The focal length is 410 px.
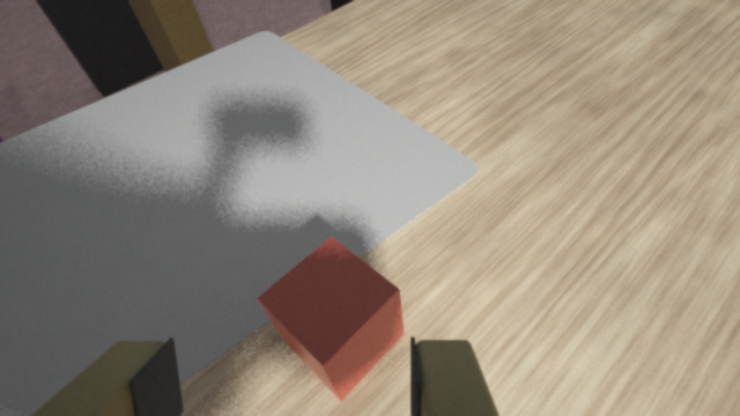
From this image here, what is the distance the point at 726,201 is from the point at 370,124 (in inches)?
7.28

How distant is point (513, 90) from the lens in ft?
0.875

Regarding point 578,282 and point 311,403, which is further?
point 578,282

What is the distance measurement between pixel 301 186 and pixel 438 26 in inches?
7.70

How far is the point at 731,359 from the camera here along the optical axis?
0.484 feet

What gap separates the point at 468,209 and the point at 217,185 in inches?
5.52

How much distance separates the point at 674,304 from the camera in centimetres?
16.3

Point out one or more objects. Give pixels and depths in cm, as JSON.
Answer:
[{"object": "cube", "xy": [335, 314], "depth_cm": 13.7}]

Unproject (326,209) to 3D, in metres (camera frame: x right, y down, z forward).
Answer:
(-0.023, 0.001, 0.216)

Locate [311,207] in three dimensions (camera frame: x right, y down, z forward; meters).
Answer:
(-0.031, 0.000, 0.218)

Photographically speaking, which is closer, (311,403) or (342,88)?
(311,403)

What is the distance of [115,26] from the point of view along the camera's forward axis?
1.852 meters

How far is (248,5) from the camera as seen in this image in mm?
2519

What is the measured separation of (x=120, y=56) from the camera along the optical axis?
6.323 feet

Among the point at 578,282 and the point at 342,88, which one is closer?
the point at 578,282

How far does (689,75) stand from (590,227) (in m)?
0.148

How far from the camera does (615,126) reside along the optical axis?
234 mm

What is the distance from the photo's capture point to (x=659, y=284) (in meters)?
0.169
